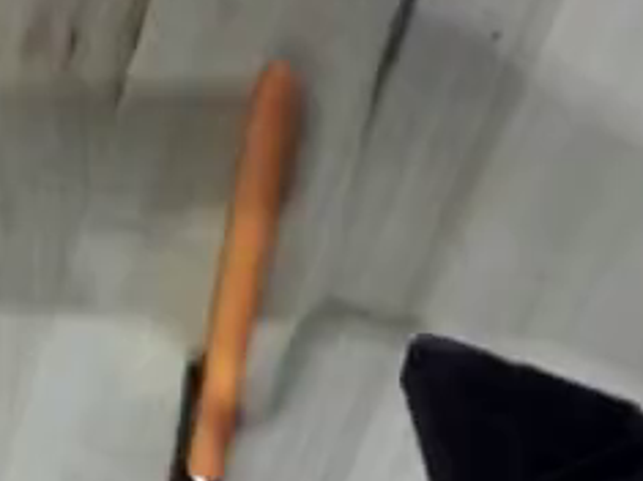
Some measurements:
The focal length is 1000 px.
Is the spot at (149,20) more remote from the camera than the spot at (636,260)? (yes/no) No.
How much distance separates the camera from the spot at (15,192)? Roughly 24.3 centimeters.
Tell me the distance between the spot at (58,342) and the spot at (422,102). Roughly 11.1 centimeters.
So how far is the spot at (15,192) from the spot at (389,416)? Roughly 11.7 centimeters.
